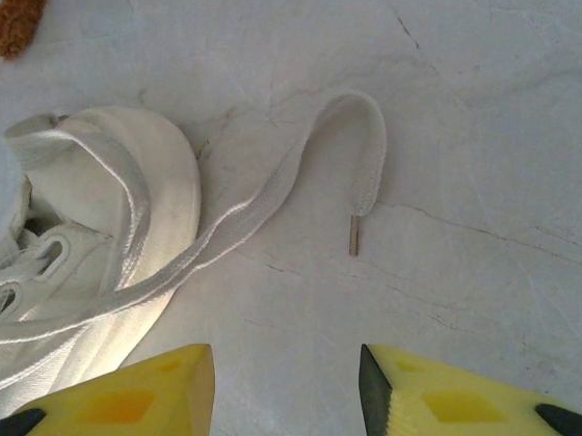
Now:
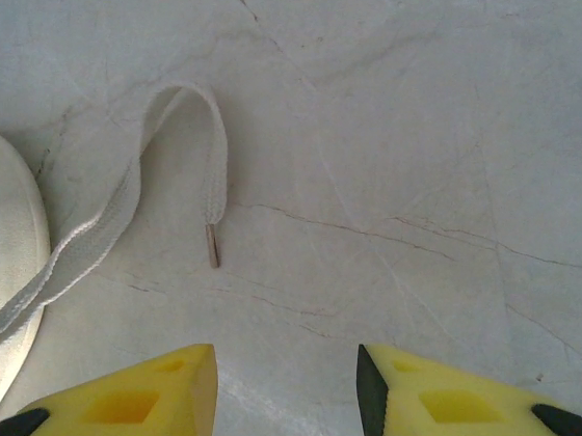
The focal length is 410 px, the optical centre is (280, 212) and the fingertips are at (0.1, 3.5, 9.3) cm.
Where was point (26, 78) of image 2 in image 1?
[197, 81]
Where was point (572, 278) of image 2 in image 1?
out of view
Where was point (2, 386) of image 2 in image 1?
[133, 342]
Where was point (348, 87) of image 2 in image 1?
[500, 110]
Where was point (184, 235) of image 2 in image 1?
[326, 224]
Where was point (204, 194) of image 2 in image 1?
[355, 189]
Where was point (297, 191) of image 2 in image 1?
[441, 196]
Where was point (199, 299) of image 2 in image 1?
[332, 283]
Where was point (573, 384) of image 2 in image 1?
out of view
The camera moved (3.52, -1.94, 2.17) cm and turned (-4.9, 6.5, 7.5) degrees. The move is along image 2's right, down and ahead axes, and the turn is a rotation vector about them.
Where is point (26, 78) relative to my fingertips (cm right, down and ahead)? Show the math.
In image 1: (197, 81)
Lens distortion: small
Corrected for the turn = (197, 81) rotated by (4.9, -6.5, -7.5) degrees = (124, 52)
Parallax in x = 124 - 26 = 98 px
Pixels from centre = 124 - 280 = -156 px
Depth = (focal length × move right - pixels from centre × move ahead) / parallax = (410 × 3.52 - (-156) × 2.17) / 98 = (1443.2 - (-338.52)) / 98 = 1781.72 / 98 = 18.2 cm
Right of the camera = (x - centre x) × depth / focal length = (26 - 280) × 18.2 / 410 = -11.3 cm
Down from the camera = (y - centre y) × depth / focal length = (78 - 212) × 18.2 / 410 = -5.9 cm
From the fingertips = (right, down, depth) - fingertips = (-11.3, -5.9, 18.2) - (0.1, 3.5, 9.3) = (-11.4, -9.4, 8.9) cm
Is that point where the fingertips would close? no
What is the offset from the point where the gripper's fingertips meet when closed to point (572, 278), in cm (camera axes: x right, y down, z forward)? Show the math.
In image 1: out of view, so can't triangulate
Depth by eye ≈ 11.1 cm
Right of the camera = (x - centre x) × depth / focal length = (572 - 280) × 11.1 / 410 = 7.9 cm
Down from the camera = (y - centre y) × depth / focal length = (278 - 212) × 11.1 / 410 = 1.8 cm
From the fingertips = (right, down, depth) - fingertips = (7.9, 1.8, 11.1) - (0.1, 3.5, 9.3) = (7.8, -1.7, 1.8) cm
Is that point where the fingertips would close? no
